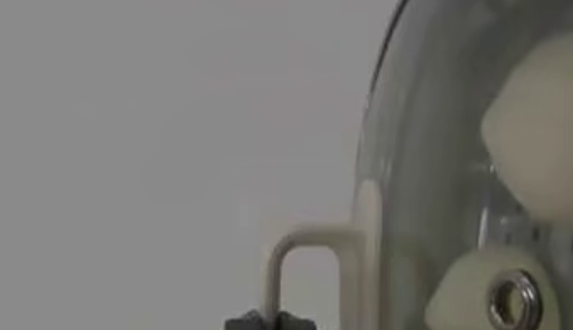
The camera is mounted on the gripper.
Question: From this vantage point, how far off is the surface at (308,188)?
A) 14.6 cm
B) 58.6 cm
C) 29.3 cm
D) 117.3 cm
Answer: B

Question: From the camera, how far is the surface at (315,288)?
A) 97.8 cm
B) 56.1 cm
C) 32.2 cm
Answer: B

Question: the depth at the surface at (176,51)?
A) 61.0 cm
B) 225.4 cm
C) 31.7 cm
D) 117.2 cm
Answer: A

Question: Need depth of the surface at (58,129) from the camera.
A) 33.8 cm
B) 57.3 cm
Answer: B

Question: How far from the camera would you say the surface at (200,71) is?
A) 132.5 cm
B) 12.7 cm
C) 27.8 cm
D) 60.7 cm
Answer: D

